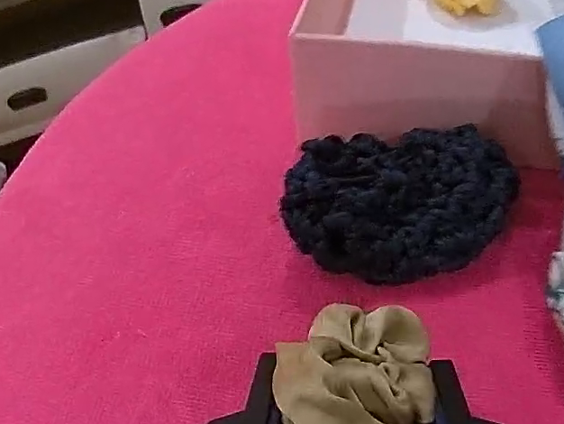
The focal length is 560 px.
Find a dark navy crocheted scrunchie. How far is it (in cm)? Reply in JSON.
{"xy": [403, 211], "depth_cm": 16.1}
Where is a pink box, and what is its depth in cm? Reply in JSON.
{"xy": [352, 85], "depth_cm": 17.9}
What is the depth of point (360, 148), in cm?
16.9
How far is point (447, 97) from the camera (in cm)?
17.7
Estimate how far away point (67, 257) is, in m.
0.177
